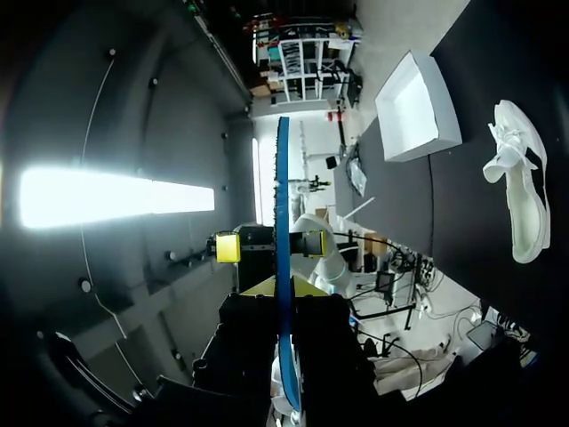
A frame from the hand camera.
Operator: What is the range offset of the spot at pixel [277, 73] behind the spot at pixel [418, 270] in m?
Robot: 1.73m
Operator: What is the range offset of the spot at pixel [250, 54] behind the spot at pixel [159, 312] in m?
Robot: 1.25m
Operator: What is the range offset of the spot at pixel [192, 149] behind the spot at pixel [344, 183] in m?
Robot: 1.04m
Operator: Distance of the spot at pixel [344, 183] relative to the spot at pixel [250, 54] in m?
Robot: 3.80m
